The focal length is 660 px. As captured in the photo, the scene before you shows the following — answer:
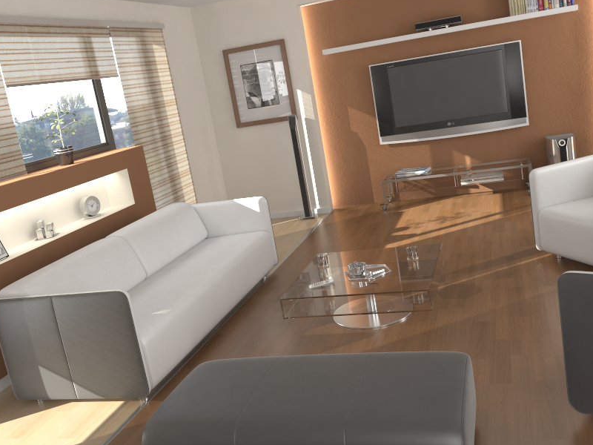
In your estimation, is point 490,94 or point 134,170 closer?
point 134,170

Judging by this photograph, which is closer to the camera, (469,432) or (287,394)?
(469,432)

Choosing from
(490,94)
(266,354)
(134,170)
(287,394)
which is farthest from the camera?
(490,94)

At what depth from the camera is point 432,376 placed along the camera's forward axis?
2.60m

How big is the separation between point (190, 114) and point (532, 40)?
368cm

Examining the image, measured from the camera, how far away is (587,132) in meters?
6.77

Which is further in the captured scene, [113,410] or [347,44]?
[347,44]

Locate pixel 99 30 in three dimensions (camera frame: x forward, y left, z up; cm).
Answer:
(564, 168, 164)

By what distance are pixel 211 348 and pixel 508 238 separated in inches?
105

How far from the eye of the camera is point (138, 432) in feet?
10.9

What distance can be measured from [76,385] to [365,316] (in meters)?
1.78

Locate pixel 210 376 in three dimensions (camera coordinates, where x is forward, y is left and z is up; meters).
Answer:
(2.97, 0.38, -0.69)

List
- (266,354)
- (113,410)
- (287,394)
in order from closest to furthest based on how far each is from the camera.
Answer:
(287,394) < (113,410) < (266,354)

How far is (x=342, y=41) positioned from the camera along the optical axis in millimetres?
7240

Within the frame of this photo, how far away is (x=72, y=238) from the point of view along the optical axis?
4.92m

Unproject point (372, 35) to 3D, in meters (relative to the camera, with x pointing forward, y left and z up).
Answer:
(7.13, -0.83, 2.04)

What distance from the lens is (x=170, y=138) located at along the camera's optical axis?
6635 mm

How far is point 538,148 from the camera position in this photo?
6.95 metres

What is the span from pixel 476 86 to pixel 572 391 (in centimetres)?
475

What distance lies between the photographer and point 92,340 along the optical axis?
3.55 m

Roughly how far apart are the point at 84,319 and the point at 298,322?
1429 mm

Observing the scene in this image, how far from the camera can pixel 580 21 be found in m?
6.51

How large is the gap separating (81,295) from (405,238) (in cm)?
322
